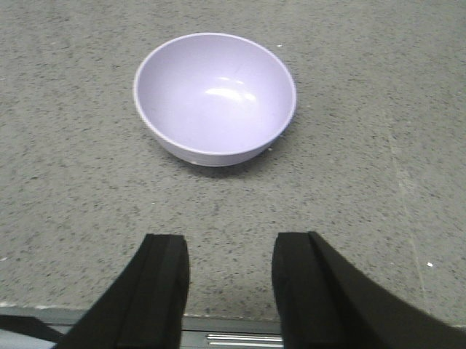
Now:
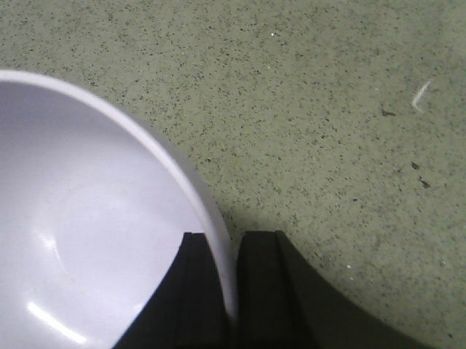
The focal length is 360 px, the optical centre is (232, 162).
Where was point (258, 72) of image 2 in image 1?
[77, 88]
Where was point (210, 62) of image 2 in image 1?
[25, 88]
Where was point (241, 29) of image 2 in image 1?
[53, 54]
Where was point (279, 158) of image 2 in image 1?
[112, 159]
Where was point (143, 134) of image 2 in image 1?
moved
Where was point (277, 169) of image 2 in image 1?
[111, 169]
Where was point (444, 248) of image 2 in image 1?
[272, 195]
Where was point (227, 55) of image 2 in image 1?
[42, 79]
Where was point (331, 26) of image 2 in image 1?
[141, 39]
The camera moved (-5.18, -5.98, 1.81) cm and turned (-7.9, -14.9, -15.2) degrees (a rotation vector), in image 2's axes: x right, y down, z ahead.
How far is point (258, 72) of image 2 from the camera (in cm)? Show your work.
Match in image 1: (77, 88)
Lens distortion: small
Corrected for the turn = (77, 88) rotated by (7.9, 14.9, 15.2) degrees = (204, 16)
Parallax in y = 16 - 72 = -56 px
Pixels from centre = 16 - 162 = -146 px
Depth = (focal length * move down - pixels from centre * move ahead) / parallax = (360 * (-5.98) - (-146) * 1.81) / (-56) = (-2152.8 - (-264.26)) / (-56) = -1888.54 / (-56) = 33.7 cm
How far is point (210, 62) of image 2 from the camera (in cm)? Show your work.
Match in image 1: (25, 88)
Lens distortion: small
Corrected for the turn = (25, 88) rotated by (7.9, 14.9, 15.2) degrees = (159, 7)
Parallax in y = 7 - 62 = -55 px
Pixels from centre = 7 - 162 = -155 px
Depth = (focal length * move down - pixels from centre * move ahead) / parallax = (360 * (-5.98) - (-155) * 1.81) / (-55) = (-2152.8 - (-280.55)) / (-55) = -1872.25 / (-55) = 34.0 cm
